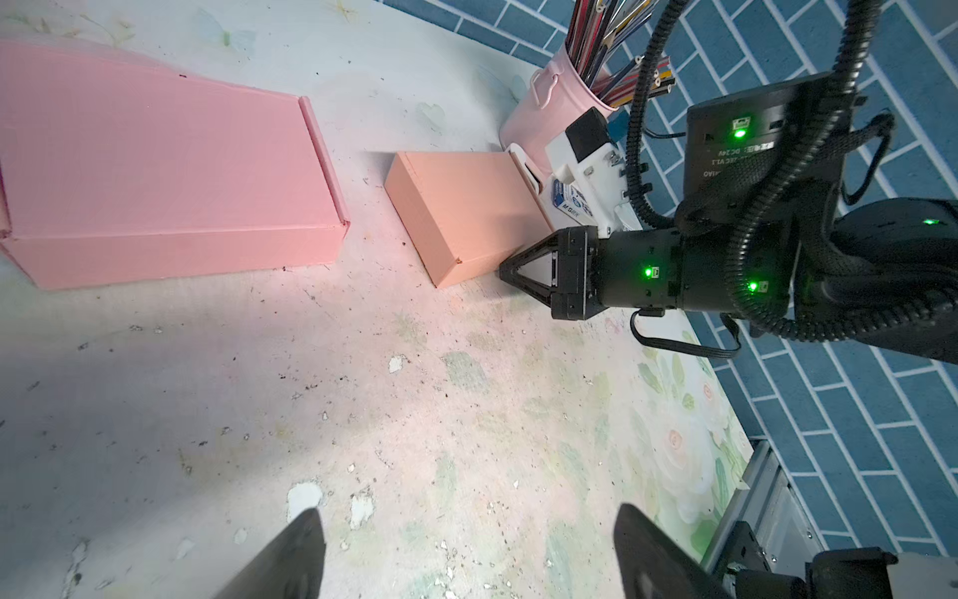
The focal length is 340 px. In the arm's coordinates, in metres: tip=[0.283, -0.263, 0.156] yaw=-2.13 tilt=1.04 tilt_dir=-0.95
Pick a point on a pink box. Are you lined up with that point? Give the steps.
Pink box: at (167, 173)
Spot straight below the gripper: (328, 514)
Gap right in the image ~ -0.120 m
Gap up in the image ~ 0.155 m
Image right, in the arm's axes = (cos(yaw), sin(yaw)) = (cos(-2.13), sin(-2.13)) = (-0.531, -0.848)
Image up, in the arm's axes = (-sin(yaw), cos(yaw)) = (0.848, -0.531)
Move = gap right * image right + gap up * image up = -0.120 * (-0.531, -0.848) + 0.155 * (0.848, -0.531) = (0.195, 0.019) m
Goal = tip + move = (0.283, -0.263) + (0.195, 0.019) = (0.478, -0.244) m
Length of the move = sqrt(0.195**2 + 0.019**2) = 0.196 m
Lined up (within 0.02 m)? 0.196 >= 0.02, so no
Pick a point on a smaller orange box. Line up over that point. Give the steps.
Smaller orange box: at (464, 200)
Spot straight below the gripper: (328, 514)
Gap right in the image ~ 0.068 m
Gap up in the image ~ 0.237 m
Image right, in the arm's axes = (cos(yaw), sin(yaw)) = (cos(-2.13), sin(-2.13)) = (-0.531, -0.848)
Image up, in the arm's axes = (-sin(yaw), cos(yaw)) = (0.848, -0.531)
Move = gap right * image right + gap up * image up = 0.068 * (-0.531, -0.848) + 0.237 * (0.848, -0.531) = (0.165, -0.184) m
Goal = tip + move = (0.283, -0.263) + (0.165, -0.184) = (0.448, -0.447) m
Length of the move = sqrt(0.165**2 + (-0.184)**2) = 0.247 m
Already lined up (within 0.02 m)? 0.247 >= 0.02, so no
